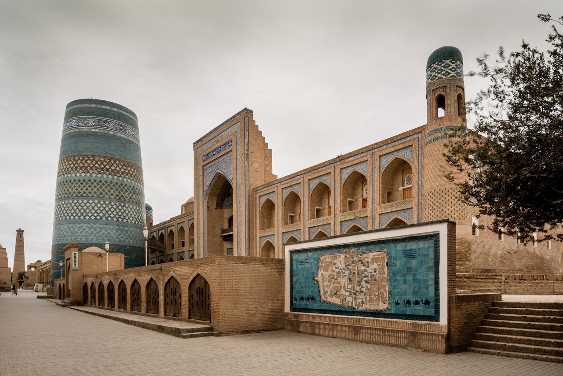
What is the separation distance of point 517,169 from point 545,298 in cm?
459

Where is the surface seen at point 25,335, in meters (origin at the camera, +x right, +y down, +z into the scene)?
(-5.73, 3.29, 9.66)

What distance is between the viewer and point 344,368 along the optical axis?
18.7 feet

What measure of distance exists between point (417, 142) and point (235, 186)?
1096 cm

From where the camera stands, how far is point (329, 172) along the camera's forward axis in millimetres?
18531

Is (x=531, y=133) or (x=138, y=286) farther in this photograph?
(x=138, y=286)

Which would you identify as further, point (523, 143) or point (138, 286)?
point (138, 286)

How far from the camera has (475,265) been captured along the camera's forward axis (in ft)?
44.5

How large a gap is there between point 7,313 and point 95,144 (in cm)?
1795

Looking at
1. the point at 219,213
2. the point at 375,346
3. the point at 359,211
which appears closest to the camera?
the point at 375,346

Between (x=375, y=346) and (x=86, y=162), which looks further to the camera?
(x=86, y=162)

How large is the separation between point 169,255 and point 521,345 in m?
30.2

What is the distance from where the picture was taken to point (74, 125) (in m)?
32.3

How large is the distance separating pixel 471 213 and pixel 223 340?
873cm

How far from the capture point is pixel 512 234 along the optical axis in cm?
741

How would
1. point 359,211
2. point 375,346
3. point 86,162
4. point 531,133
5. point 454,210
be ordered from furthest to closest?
point 86,162 > point 359,211 > point 454,210 > point 375,346 > point 531,133

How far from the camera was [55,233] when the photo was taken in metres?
32.1

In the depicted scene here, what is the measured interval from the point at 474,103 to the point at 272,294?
587 cm

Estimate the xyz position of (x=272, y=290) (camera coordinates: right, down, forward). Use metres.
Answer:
(-0.21, 2.36, 9.97)

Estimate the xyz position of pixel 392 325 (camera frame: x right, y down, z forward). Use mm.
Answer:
(1927, 2394, 7531)

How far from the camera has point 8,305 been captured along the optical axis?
68.6ft

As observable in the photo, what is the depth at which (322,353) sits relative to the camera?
268 inches

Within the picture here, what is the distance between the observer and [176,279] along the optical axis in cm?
1133
